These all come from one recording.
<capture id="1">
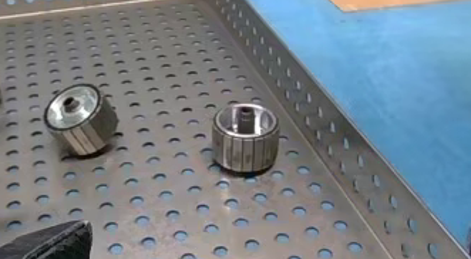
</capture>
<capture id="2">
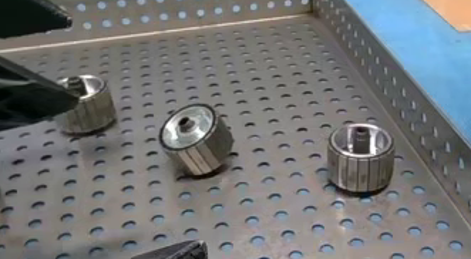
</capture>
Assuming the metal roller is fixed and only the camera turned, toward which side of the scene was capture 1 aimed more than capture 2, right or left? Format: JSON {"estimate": "right"}
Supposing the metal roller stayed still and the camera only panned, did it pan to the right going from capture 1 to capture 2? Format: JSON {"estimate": "no"}
